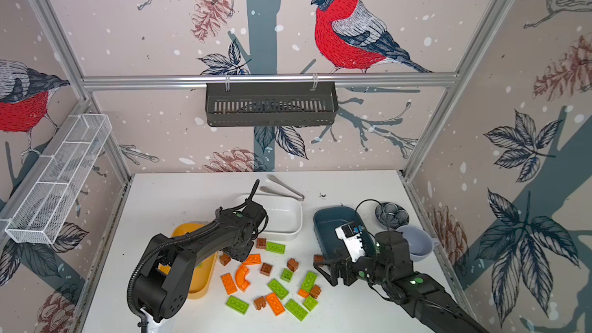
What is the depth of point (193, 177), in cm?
127.2
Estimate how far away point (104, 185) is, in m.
1.17
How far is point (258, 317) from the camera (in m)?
0.87
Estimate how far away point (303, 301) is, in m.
0.89
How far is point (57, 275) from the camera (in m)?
0.86
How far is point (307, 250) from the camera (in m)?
1.01
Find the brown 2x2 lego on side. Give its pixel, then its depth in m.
(291, 264), 0.951 m
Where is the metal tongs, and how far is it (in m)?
(279, 187), 1.214 m
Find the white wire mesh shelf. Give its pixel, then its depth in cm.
(57, 178), 80.6 cm
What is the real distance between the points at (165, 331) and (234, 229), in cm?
25.0
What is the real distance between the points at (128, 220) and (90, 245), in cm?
15.2
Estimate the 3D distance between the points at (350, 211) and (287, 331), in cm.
46.1
